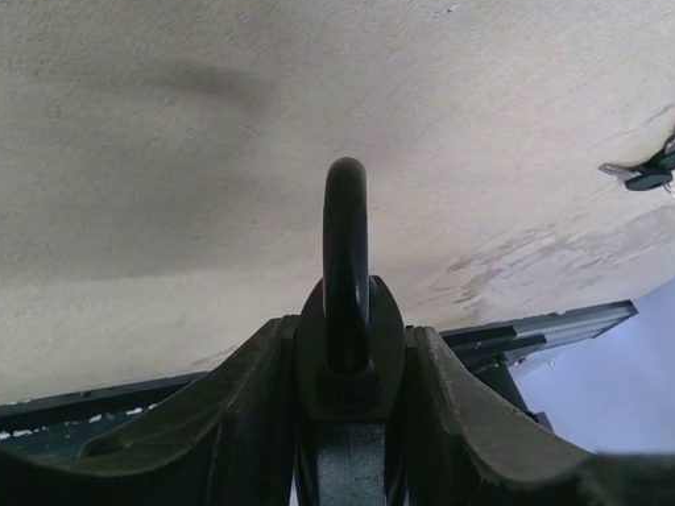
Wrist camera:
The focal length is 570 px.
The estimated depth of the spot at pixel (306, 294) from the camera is 0.27 metres.
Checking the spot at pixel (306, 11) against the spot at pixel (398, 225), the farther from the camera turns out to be the spot at pixel (398, 225).
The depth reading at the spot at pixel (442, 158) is 0.21 metres.
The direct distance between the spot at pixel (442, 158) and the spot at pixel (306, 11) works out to 0.09 metres.
